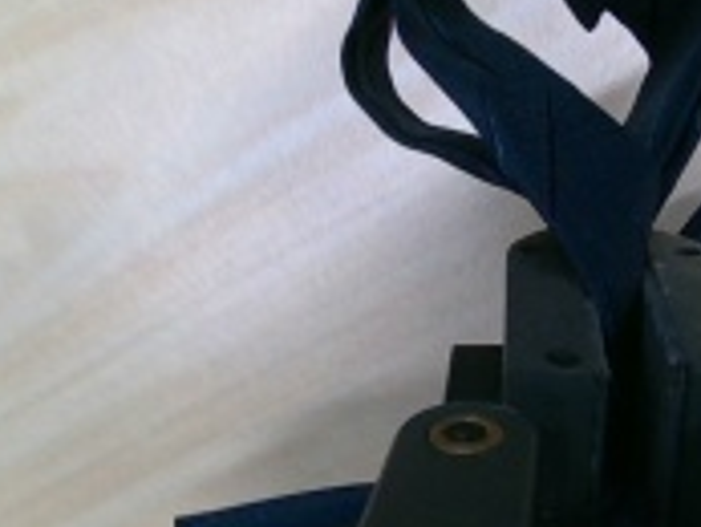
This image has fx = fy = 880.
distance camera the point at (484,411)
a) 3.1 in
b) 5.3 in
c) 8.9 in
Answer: a) 3.1 in
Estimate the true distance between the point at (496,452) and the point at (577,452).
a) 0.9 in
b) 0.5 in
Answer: b) 0.5 in
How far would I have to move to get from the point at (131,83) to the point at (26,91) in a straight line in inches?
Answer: 0.8 in.
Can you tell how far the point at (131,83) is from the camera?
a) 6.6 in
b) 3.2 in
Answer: a) 6.6 in
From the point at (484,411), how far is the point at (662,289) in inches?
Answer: 1.1 in.
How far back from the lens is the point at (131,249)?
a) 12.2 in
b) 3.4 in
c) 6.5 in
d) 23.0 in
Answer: c) 6.5 in
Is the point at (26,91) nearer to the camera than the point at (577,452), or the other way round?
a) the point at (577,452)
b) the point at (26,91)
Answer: a) the point at (577,452)
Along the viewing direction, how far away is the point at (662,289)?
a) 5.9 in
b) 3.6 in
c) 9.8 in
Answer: b) 3.6 in
